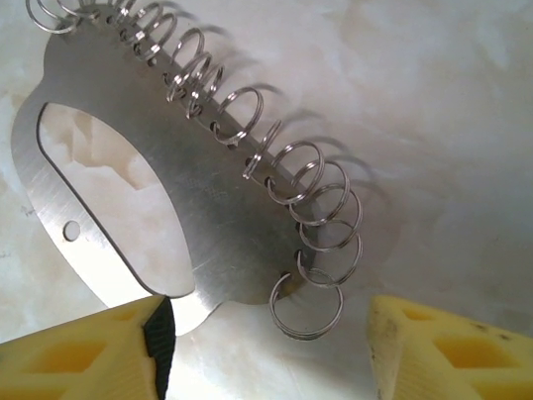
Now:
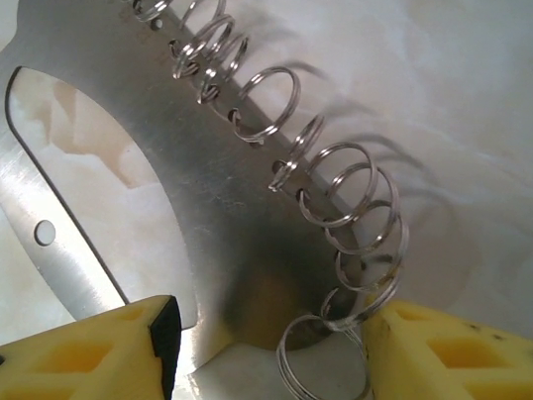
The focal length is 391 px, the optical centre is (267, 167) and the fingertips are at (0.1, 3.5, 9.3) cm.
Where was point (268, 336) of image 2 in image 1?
[250, 293]
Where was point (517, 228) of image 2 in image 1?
[432, 193]
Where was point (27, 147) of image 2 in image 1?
[54, 164]
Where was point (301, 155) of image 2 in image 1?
[264, 149]
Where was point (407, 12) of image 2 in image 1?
[340, 38]
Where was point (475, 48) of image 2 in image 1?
[391, 61]
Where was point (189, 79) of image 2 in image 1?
[179, 101]
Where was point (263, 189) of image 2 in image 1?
[239, 180]
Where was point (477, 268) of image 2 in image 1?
[405, 226]
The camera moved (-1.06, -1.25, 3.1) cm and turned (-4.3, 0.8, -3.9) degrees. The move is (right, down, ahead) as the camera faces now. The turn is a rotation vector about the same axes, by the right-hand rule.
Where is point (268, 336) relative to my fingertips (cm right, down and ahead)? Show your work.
In image 1: (250, 293)
Lens distortion: small
With the camera's turn undone = (250, 293) rotated by (4.3, -0.8, 3.9) degrees = (238, 260)
Shift in y = 260 - 336 = -76 px
Pixels from centre = 260 - 167 = 93 px
Depth = (focal length · move down - pixels from centre · move ahead) / shift = (391 · (-1.25) - 93 · 3.1) / (-76) = (-488.75 - 288.3) / (-76) = -777.05 / (-76) = 10.2 cm
Right of the camera = (x - centre x) · depth / focal length = (268 - 267) · 10.2 / 391 = 0.0 cm
Down from the camera = (y - centre y) · depth / focal length = (336 - 167) · 10.2 / 391 = 4.4 cm
From the fingertips = (right, down, depth) - fingertips = (0.0, 4.4, 10.2) - (0.1, 3.5, 9.3) = (-0.1, 0.9, 0.9) cm
Would the fingertips close on that exact spot? maybe
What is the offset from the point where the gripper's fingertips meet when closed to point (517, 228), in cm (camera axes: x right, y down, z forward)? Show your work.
In image 1: (432, 193)
Lens distortion: small
With the camera's turn undone = (432, 193) rotated by (4.3, -0.8, 3.9) degrees = (424, 174)
Shift in x = 424 - 517 = -93 px
Pixels from centre = 424 - 267 = 157 px
Depth = (focal length · move right - pixels from centre · move ahead) / shift = (391 · (-1.06) - 157 · 3.1) / (-93) = (-414.46 - 486.7) / (-93) = -901.16 / (-93) = 9.7 cm
Right of the camera = (x - centre x) · depth / focal length = (517 - 267) · 9.7 / 391 = 6.2 cm
Down from the camera = (y - centre y) · depth / focal length = (228 - 167) · 9.7 / 391 = 1.5 cm
From the fingertips = (right, down, depth) - fingertips = (6.2, 1.5, 9.7) - (0.1, 3.5, 9.3) = (6.1, -2.0, 0.4) cm
Would the fingertips close on that exact spot? no
